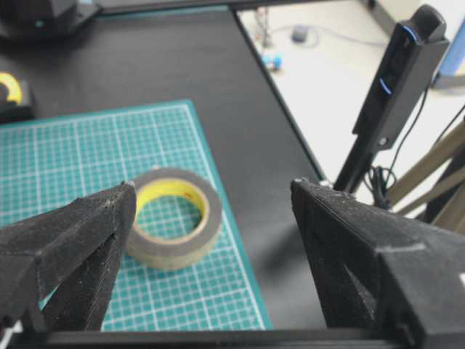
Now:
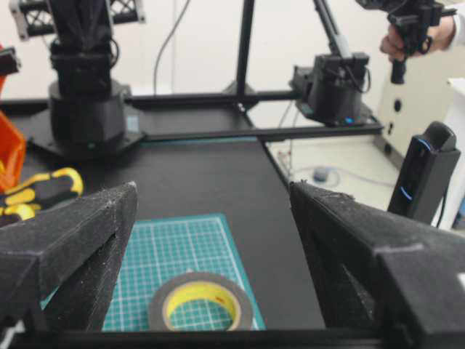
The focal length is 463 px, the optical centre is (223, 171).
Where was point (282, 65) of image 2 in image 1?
out of view
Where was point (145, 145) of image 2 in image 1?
[101, 19]
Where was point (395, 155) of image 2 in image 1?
[379, 11]
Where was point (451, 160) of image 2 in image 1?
[438, 50]
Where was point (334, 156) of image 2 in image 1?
[314, 13]
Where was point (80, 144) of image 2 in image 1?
[26, 22]
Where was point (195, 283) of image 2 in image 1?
[162, 181]
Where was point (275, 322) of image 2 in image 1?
[245, 215]
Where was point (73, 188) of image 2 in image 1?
[9, 98]
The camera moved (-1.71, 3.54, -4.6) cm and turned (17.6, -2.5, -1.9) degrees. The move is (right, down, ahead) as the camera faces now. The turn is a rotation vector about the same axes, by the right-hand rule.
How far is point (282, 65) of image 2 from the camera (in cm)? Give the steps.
Match in image 1: out of view, so can't triangulate
Depth by eye ≈ 217.6 cm
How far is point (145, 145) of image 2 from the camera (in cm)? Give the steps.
Match in image 1: (101, 19)
Lens distortion: small
Corrected for the turn = (101, 19) rotated by (-17.6, 2.5, 1.9) degrees = (131, 164)
Disparity in y = 164 − 145 = 19 px
Pixels from centre = 164 − 171 = -7 px
Depth = (focal length × move down − pixels from centre × move ahead) ÷ disparity = (463 × 3.54 − (-7) × (-4.6)) ÷ 19 = (1639.02 − 32.2) ÷ 19 = 1606.82 ÷ 19 = 84.6 cm
